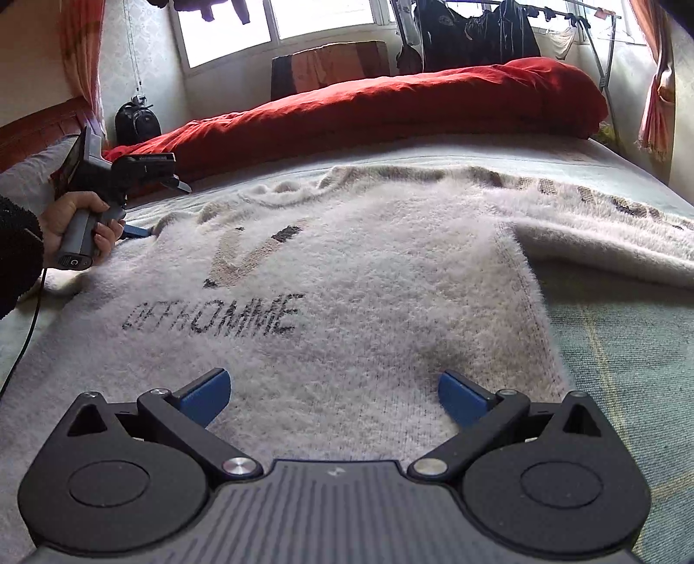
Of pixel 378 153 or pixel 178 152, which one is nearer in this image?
pixel 378 153

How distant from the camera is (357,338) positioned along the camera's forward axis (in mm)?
166

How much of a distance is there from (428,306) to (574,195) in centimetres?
24.2

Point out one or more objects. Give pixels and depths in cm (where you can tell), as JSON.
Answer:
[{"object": "rolled red duvet", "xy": [390, 104], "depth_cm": 59.3}, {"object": "fluffy white sweater", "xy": [347, 277], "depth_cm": 20.9}, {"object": "bed", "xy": [629, 355]}]

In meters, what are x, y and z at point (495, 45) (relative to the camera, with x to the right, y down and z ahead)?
(0.924, -1.462, 1.266)

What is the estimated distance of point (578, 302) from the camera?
163 mm

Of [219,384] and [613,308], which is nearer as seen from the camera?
[219,384]

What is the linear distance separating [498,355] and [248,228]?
10.81 inches

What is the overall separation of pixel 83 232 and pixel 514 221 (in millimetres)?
386

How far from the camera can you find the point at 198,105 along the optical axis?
82.97 inches

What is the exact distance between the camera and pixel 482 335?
0.15 metres

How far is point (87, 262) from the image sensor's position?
0.26 meters

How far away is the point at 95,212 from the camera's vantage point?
0.901 feet

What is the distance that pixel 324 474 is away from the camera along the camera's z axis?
0.05 metres

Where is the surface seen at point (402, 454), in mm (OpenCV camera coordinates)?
(25, 60, 112)

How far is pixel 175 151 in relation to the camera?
713 mm

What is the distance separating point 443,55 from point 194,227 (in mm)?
1324

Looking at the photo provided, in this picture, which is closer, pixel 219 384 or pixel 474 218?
pixel 219 384
